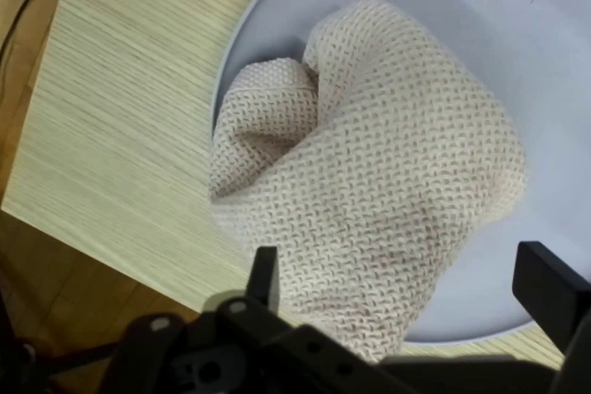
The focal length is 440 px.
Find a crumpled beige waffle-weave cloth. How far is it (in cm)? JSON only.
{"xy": [370, 168], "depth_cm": 18.6}
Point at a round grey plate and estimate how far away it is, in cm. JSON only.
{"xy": [587, 132], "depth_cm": 25.1}
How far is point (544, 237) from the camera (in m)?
0.278
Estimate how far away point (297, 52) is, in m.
0.250
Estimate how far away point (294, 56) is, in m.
0.251
